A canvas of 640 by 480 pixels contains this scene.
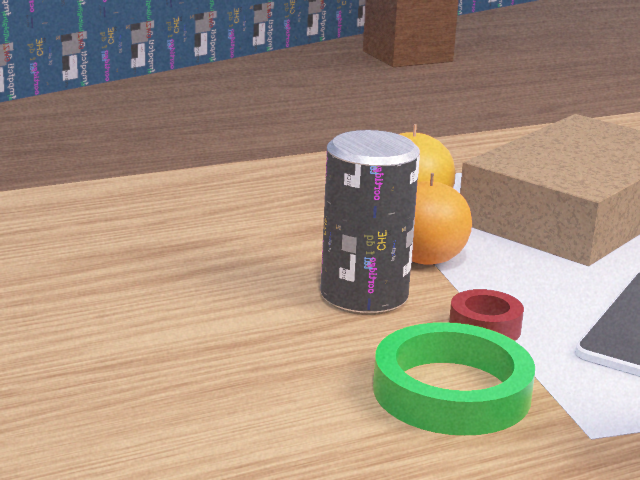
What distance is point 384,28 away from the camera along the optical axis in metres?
3.904

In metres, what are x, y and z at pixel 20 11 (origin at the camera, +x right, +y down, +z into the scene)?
(-0.836, -0.638, 3.342)

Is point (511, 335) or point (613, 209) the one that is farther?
point (613, 209)

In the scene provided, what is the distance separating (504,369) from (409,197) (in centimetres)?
14.1

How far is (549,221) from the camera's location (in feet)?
3.197

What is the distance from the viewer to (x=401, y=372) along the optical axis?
0.749 m

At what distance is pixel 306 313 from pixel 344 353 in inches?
2.49

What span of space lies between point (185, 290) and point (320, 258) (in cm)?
12.1

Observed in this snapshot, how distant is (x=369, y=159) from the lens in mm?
822

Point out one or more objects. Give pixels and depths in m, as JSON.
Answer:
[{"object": "box", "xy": [560, 189], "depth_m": 0.962}]

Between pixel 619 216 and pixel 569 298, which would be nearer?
pixel 569 298

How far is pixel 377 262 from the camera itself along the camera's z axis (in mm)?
851

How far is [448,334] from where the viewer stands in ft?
2.633

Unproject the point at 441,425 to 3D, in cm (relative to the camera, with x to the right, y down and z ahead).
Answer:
(7.4, 11.3, 72.9)

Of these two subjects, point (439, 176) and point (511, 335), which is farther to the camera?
point (439, 176)

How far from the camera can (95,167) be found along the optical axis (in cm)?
294.7

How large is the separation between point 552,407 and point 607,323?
117mm

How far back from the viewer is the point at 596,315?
88.4cm
